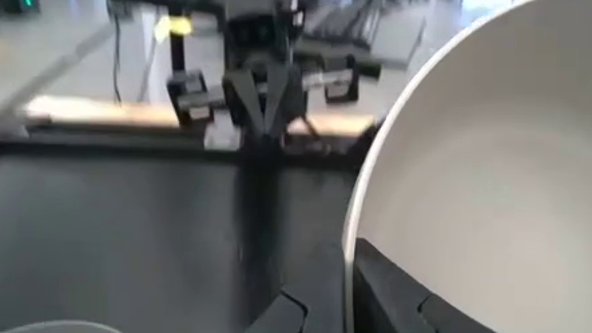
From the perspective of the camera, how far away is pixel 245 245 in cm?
48.2

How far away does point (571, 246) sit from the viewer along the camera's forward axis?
0.154 meters

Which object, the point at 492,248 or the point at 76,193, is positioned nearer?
the point at 492,248

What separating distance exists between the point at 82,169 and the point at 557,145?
58.2 cm

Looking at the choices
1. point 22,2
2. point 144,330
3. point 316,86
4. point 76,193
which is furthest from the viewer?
point 22,2

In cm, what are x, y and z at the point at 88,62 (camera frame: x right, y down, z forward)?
(-175.7, -88.0, 372.5)

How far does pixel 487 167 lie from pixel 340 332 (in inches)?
4.34

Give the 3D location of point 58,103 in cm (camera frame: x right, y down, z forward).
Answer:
(-42.4, -11.1, 78.0)

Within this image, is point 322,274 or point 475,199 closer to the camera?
point 322,274

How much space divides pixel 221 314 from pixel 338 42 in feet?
2.560

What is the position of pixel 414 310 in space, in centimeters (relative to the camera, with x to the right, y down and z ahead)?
(1.9, 2.3, 6.7)

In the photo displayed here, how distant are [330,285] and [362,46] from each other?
1011mm

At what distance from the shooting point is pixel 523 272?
152 mm

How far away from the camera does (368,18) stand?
126.7cm

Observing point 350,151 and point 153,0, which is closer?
point 350,151

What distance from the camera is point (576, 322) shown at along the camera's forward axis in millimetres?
148

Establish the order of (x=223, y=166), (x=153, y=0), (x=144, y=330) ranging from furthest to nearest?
1. (x=153, y=0)
2. (x=223, y=166)
3. (x=144, y=330)

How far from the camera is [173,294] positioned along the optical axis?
411 mm

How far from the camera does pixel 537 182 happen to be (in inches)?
6.07

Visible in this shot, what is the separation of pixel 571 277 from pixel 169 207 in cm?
45.7

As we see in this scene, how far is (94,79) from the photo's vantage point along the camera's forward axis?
3.397m

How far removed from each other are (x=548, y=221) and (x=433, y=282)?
0.172 feet

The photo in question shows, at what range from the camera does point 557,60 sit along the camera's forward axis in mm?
137
